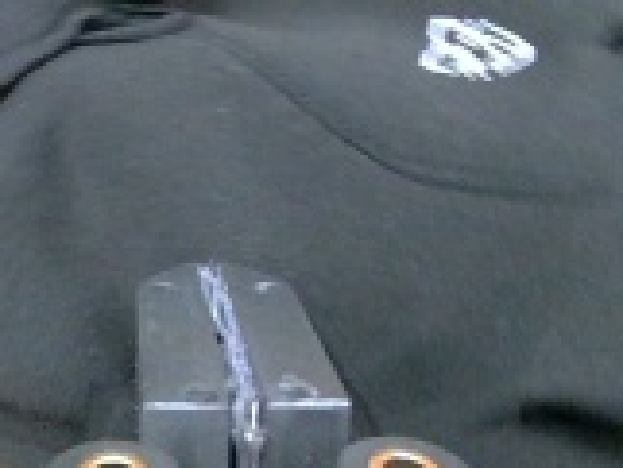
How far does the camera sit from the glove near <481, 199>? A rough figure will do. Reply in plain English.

Relative to the camera, the glove near <481, 199> sits at a depth of 13 cm.

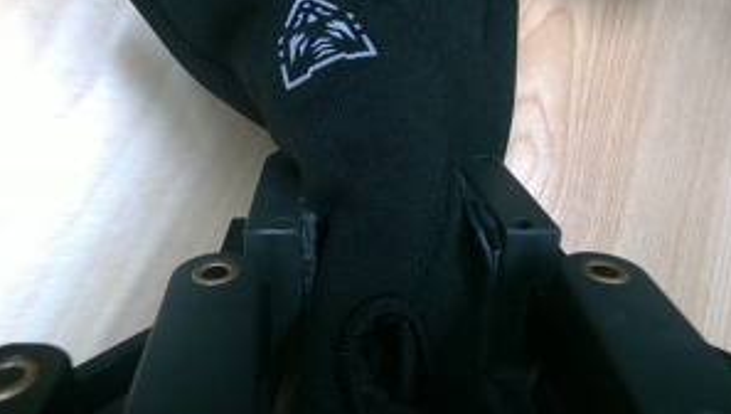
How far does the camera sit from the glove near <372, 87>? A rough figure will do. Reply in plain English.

Relative to the camera, the glove near <372, 87> sits at a depth of 9 cm.

